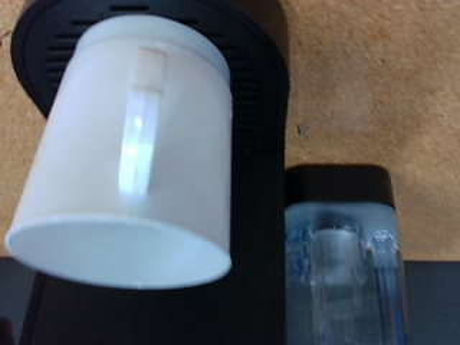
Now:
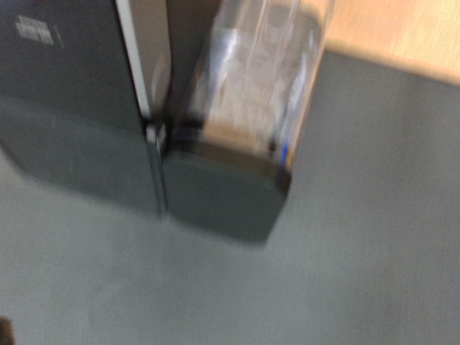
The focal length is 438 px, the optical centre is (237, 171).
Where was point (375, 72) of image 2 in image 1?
[432, 276]
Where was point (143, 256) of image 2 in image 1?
out of view
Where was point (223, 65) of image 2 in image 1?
out of view
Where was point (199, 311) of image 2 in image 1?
out of view
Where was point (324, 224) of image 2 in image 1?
out of view
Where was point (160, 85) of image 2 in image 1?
out of view
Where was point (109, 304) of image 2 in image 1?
out of view
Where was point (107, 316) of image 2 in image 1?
out of view
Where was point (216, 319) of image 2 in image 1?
out of view
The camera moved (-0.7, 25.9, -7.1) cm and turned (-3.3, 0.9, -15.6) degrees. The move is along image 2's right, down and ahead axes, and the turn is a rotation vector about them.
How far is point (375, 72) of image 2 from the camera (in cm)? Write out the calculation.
Same point in image 1: (432, 276)
Lens distortion: small
Without the rotation = (432, 276) rotated by (3.3, -0.9, 15.6) degrees = (390, 296)
Parallax in y = 296 - 72 = 224 px
Pixels from centre = 296 - 171 = 125 px
Depth = (focal length × move down - pixels from centre × move ahead) / parallax = (438 × 25.9 - 125 × (-7.1)) / 224 = (11344.2 - (-887.5)) / 224 = 12231.7 / 224 = 54.6 cm
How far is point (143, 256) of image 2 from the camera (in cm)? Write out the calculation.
Same point in image 1: out of view, so can't triangulate
Depth by eye ≈ 43.2 cm
